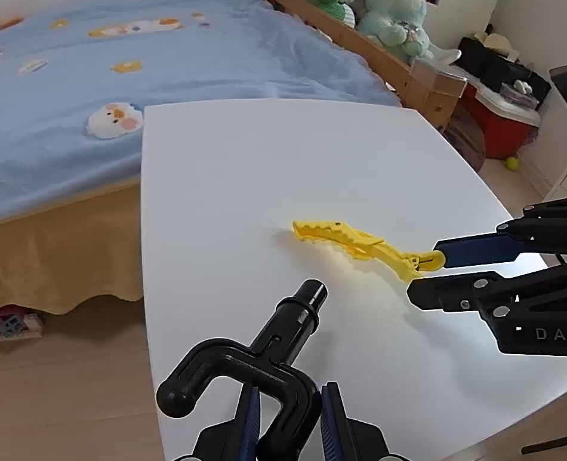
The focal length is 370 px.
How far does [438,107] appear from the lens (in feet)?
1.617

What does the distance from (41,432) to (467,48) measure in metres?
1.993

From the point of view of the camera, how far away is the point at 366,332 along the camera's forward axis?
207 mm

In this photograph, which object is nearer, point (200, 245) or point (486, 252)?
point (486, 252)

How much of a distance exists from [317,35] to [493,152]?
3.669 ft

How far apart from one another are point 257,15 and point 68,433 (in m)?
1.151

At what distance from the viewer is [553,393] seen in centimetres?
19.1

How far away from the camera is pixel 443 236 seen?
283mm

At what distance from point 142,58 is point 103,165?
410mm

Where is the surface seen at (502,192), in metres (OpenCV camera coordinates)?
(0.885, -0.196, 1.318)

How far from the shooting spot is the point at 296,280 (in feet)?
0.745

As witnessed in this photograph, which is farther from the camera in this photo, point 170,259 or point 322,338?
point 170,259

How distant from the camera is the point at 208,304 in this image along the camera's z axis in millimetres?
206

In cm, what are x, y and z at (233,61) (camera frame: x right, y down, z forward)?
(-10.0, -34.8, 69.1)

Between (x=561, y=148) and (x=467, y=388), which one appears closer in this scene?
(x=467, y=388)

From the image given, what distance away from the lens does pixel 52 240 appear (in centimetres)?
44.4

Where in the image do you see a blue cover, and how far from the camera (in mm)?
(48, 111), 474 mm

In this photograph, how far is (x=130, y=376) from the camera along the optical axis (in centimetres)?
62.2
